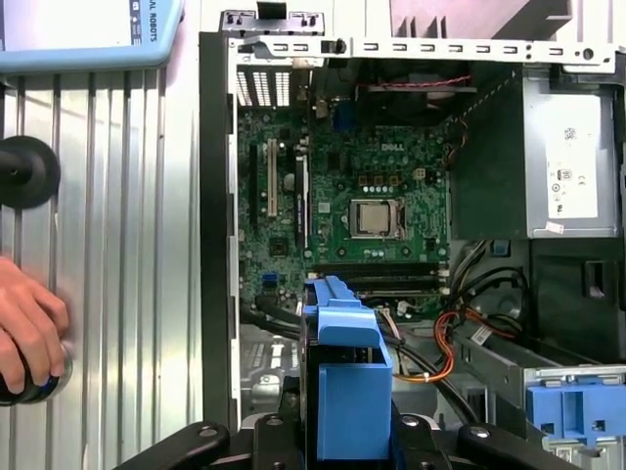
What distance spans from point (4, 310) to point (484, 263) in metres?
0.518

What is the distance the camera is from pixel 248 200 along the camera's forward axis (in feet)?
1.425

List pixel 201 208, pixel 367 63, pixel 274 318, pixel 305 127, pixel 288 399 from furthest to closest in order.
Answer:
pixel 305 127 > pixel 274 318 > pixel 367 63 > pixel 201 208 > pixel 288 399

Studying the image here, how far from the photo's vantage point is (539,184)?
0.313 m

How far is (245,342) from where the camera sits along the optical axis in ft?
1.422

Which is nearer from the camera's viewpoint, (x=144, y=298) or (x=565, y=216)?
(x=565, y=216)

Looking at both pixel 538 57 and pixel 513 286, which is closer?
pixel 538 57

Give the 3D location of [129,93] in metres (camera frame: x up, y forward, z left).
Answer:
(0.171, 0.448, 0.215)

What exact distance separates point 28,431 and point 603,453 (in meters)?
0.570

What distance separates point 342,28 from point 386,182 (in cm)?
19.6

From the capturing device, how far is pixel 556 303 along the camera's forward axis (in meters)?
0.420

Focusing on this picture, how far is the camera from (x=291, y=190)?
1.429ft

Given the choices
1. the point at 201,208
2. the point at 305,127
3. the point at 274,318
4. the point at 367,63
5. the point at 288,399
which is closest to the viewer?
the point at 288,399

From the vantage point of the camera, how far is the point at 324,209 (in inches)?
17.41

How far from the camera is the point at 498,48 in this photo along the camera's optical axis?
29.7 cm

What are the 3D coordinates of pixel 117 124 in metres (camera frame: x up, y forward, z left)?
(0.134, 0.447, 0.228)

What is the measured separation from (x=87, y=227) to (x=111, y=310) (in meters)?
0.100

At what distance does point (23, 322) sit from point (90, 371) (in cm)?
9.6

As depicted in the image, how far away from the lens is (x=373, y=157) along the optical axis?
446mm

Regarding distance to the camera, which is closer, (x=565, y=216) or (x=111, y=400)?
(x=565, y=216)

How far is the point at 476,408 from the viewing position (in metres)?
0.379

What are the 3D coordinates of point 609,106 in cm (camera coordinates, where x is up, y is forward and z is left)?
(11.1, 31.8, -24.6)

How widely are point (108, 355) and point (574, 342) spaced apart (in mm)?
508
